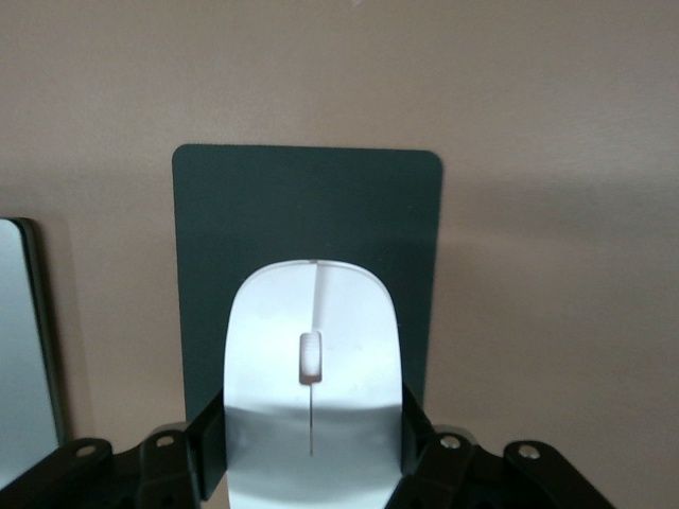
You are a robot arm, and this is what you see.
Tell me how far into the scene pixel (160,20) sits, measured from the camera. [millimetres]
234 millimetres.
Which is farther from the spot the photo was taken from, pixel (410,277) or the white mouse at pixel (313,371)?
Pixel (410,277).
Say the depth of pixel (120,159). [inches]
10.0 inches.
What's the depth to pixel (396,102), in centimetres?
23.3 centimetres.
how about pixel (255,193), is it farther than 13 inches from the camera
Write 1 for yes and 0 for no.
0
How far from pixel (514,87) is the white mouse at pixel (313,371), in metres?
0.195 metres.
